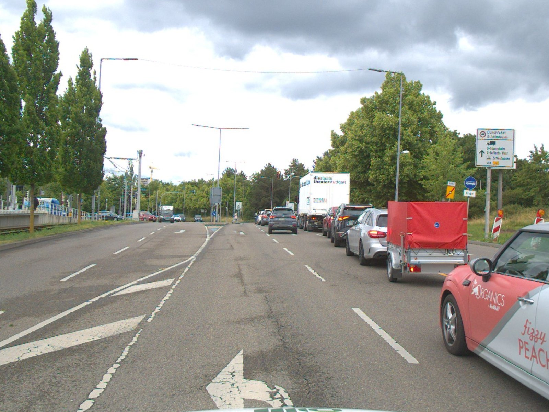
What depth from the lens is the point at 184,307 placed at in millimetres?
8231

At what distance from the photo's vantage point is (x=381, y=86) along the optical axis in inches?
1872

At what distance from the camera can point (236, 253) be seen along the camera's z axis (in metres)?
17.3

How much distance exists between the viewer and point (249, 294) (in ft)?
30.9

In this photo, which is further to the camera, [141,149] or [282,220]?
[141,149]

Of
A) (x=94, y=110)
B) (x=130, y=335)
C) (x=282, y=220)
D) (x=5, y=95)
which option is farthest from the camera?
(x=94, y=110)

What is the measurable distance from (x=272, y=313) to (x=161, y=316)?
1.56 meters

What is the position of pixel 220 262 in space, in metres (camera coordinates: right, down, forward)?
(-1.41, 1.41, 14.47)

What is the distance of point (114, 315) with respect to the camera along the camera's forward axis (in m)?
7.55

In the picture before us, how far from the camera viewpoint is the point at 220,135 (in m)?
68.8

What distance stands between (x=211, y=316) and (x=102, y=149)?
30.0 metres

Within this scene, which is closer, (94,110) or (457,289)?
(457,289)

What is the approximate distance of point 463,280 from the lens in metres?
5.74

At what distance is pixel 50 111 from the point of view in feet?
82.4

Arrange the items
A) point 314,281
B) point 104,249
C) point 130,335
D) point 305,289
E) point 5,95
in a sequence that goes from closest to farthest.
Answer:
point 130,335 < point 305,289 < point 314,281 < point 104,249 < point 5,95

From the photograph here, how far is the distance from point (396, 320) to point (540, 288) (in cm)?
339

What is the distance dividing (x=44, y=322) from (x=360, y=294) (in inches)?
208

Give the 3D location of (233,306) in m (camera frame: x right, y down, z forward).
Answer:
(-0.61, 1.43, 8.27)

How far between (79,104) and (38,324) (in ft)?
98.9

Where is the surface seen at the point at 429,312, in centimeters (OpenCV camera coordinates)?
(227, 149, 813)

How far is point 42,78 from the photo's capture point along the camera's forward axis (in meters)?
24.3

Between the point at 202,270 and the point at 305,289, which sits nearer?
the point at 305,289

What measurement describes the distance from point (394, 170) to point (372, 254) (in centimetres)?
2974
